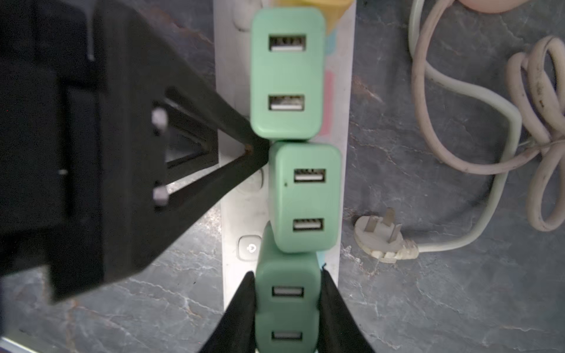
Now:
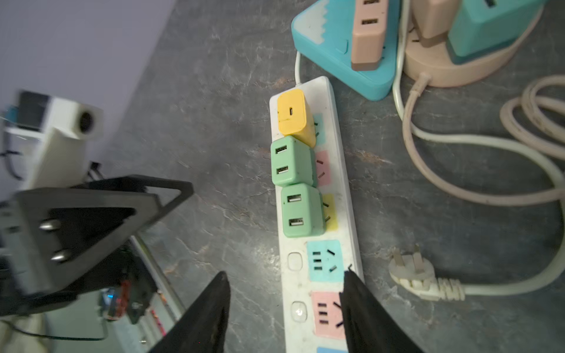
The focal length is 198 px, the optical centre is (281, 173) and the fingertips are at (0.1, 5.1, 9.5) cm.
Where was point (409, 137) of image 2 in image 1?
[423, 78]
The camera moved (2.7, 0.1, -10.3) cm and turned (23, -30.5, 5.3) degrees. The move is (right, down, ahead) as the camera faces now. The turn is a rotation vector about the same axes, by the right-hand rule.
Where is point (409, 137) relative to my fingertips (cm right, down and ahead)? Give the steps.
Match in image 1: (423, 78)
Lens distortion: small
Corrected for the turn = (423, 78) rotated by (-23, 30.5, -5.3) degrees = (635, 102)
Shift in x = 635 - 409 = 226 px
Pixels from centre = 635 - 281 = 354 px
Depth = (focal length * move right - pixels from centre * move ahead) / shift = (198 * 2.7 - 354 * (-10.3)) / 226 = (534.6 - (-3646.2)) / 226 = 4180.8 / 226 = 18.5 cm
Right of the camera ~ 11.9 cm
Down from the camera ~ -3.1 cm
Offset = (right, down, depth) - fingertips = (11.9, -3.1, 18.5) - (0.1, 5.1, 9.5) = (11.8, -8.2, 9.0) cm
Between the fingers? no
